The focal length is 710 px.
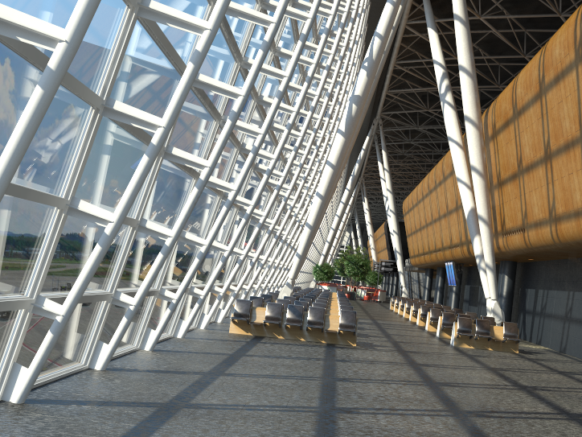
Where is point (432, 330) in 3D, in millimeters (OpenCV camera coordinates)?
(5371, 4249, 26650)

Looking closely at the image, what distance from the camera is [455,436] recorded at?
25.9ft

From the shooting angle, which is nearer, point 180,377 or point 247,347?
point 180,377

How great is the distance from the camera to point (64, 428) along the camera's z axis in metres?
6.56

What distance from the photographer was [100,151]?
8.19 metres

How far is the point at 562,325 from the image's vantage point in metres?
22.7

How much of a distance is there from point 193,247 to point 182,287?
2138mm

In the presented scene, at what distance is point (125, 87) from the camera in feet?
27.3

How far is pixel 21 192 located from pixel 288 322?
39.3 feet

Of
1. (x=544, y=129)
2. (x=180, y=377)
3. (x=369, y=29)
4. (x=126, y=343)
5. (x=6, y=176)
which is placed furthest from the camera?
(x=369, y=29)

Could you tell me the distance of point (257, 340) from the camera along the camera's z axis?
54.4ft

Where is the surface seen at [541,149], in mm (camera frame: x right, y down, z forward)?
(6633, -1812, 18981)

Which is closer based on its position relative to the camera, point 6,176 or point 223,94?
point 6,176

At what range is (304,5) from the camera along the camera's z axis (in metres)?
15.9

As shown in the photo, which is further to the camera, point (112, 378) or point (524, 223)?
point (524, 223)

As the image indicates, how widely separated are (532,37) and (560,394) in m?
36.1

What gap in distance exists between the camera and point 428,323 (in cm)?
2676

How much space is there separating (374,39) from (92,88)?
1818 centimetres

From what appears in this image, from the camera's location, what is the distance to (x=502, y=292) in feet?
92.9

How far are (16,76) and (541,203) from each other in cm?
1639

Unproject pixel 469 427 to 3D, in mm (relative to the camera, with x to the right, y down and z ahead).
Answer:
(2193, 2567, 8502)

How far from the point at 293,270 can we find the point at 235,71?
43.6 ft

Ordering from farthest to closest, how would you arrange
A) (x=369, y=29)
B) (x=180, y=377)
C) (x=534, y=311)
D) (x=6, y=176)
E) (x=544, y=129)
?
(x=369, y=29) > (x=534, y=311) > (x=544, y=129) > (x=180, y=377) > (x=6, y=176)
